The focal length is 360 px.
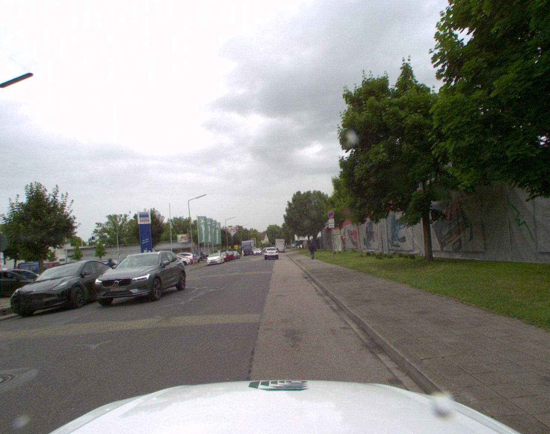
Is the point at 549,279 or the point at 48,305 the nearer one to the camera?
the point at 549,279

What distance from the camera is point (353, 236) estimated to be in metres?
41.9

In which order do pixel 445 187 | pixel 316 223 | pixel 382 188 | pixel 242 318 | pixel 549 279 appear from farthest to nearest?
pixel 316 223 → pixel 382 188 → pixel 445 187 → pixel 549 279 → pixel 242 318

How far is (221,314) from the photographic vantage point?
7944 mm

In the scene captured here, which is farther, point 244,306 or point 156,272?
point 156,272

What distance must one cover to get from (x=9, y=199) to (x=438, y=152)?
23.8m

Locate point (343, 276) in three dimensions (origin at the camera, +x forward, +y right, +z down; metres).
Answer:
(14.79, 2.87, 2.48)

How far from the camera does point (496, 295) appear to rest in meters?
7.11

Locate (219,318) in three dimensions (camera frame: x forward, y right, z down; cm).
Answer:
(762, -119, 218)

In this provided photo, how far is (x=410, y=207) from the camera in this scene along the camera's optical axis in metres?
14.2

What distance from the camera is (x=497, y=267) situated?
11.6 metres

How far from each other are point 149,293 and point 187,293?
186 centimetres

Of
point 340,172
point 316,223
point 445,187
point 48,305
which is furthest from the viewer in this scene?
point 316,223

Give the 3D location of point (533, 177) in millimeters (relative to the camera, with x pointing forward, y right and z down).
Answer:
(7144, 5092, -750)

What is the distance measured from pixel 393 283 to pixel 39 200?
852 inches

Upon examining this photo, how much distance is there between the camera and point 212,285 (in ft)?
50.2

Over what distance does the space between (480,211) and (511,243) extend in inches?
91.0

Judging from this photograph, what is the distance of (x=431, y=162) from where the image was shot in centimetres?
1338

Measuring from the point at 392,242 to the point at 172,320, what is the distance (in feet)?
74.7

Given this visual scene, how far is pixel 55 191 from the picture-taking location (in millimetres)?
23035

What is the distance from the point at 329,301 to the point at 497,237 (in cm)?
918

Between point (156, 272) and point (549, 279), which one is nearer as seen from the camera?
point (549, 279)

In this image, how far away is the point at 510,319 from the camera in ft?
17.9
